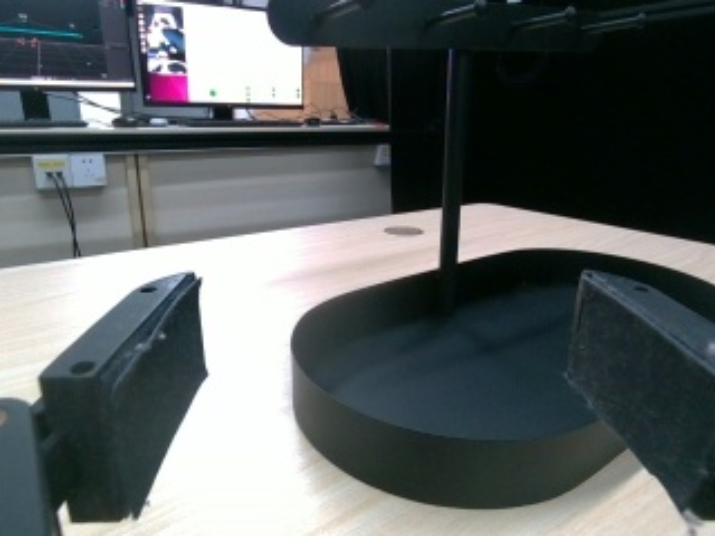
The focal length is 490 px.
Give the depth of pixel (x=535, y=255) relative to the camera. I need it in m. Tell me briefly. From the lens, pixel (x=535, y=255) is about 0.392 m away.
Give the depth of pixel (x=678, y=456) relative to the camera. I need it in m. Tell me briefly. Pixel (x=678, y=456) appears at a camera distance of 0.070 m.
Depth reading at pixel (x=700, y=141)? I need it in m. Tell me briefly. The camera is separated from pixel (x=700, y=141) by 0.884 m.
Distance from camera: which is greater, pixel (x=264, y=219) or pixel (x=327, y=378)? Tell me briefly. Checking pixel (x=264, y=219) against pixel (x=327, y=378), the farther from the camera turns out to be pixel (x=264, y=219).
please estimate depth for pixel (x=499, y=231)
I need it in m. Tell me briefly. The range from the camera to pixel (x=499, y=231) is 0.617 m.
